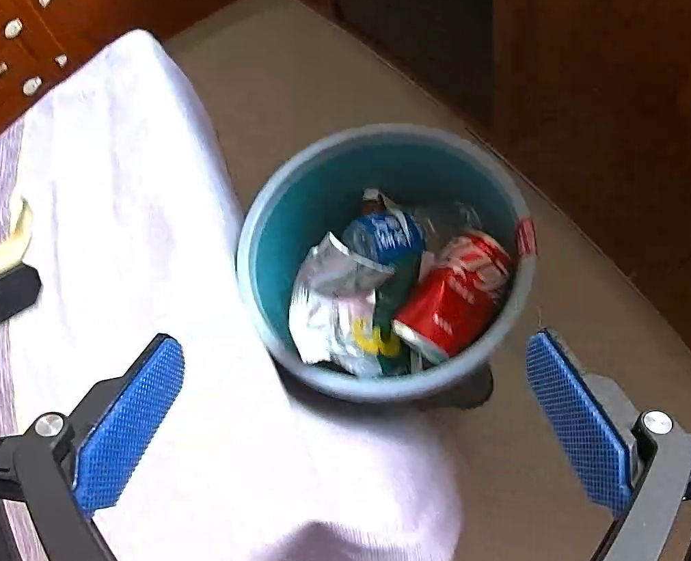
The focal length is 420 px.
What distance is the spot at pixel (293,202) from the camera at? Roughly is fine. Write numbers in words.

Thirty-eight centimetres.

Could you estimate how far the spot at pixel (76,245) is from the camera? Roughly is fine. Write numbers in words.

Thirty-two centimetres.

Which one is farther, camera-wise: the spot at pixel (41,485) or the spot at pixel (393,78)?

The spot at pixel (393,78).

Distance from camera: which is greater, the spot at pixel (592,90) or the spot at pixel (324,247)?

The spot at pixel (592,90).

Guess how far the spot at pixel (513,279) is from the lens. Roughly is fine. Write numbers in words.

Thirty centimetres.

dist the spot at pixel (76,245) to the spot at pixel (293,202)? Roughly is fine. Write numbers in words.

Twenty-one centimetres.

